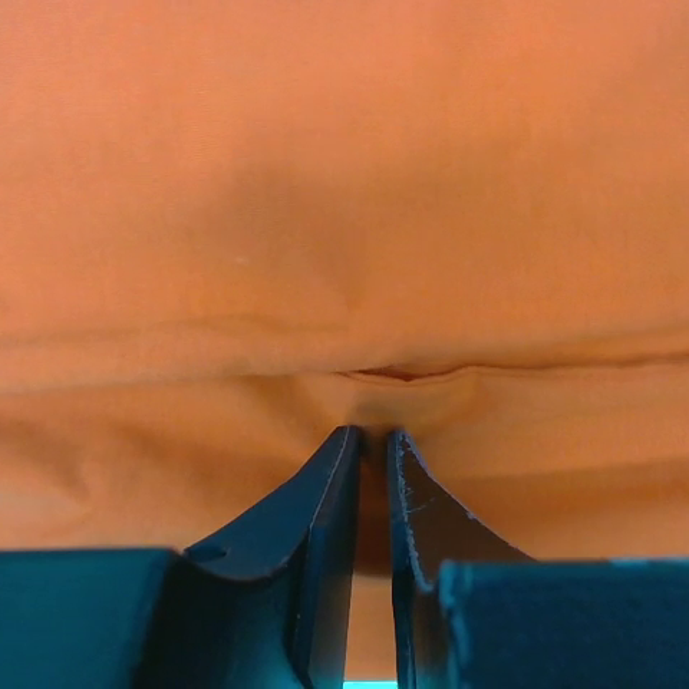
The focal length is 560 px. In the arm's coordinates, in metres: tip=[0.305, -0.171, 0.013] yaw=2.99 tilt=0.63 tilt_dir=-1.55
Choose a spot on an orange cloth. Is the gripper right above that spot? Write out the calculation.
Orange cloth: at (541, 236)
Where the gripper would land: (371, 441)
Gap right in the picture ≈ 0.041 m
Gap up in the picture ≈ 0.053 m
Picture right, in the arm's axes = (cos(yaw), sin(yaw)) = (cos(2.99), sin(2.99)) = (-0.989, 0.151)
Picture up, in the arm's axes = (-sin(yaw), cos(yaw)) = (-0.151, -0.989)
Move = gap right * picture right + gap up * picture up = 0.041 * (-0.989, 0.151) + 0.053 * (-0.151, -0.989) = (-0.049, -0.046) m
New position = tip + move = (0.305, -0.171) + (-0.049, -0.046) = (0.256, -0.217) m
Length of the move = sqrt((-0.049)^2 + (-0.046)^2) = 0.067 m
Lined up (within 0.02 m)? 0.067 >= 0.02, so no
